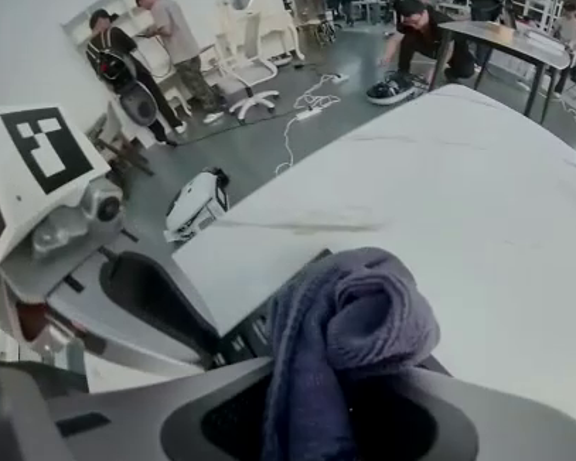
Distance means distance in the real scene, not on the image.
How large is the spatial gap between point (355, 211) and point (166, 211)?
5.896 ft

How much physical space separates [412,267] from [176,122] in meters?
3.009

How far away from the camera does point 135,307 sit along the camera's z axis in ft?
0.391

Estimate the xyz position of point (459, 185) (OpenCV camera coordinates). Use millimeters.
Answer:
(164, -48, 167)

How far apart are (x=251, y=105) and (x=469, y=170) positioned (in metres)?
2.308

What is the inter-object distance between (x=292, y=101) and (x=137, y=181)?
1.818m

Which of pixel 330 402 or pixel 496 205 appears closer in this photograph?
pixel 330 402

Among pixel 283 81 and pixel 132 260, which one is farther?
pixel 283 81

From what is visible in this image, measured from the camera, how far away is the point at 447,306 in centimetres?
11.7

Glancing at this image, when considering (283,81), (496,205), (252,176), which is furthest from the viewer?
(283,81)

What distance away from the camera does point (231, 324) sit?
16.2 centimetres

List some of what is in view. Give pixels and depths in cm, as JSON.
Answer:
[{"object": "bunched dark blue cloth", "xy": [341, 325], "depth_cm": 8.5}]

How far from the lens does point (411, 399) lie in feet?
0.215

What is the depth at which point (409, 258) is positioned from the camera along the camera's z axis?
0.147 meters

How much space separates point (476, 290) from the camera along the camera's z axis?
0.115m

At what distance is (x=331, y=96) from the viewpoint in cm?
188.7

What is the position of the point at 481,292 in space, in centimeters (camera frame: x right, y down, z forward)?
(14.1, 4.2, 11.3)

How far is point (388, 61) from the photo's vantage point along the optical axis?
2191mm
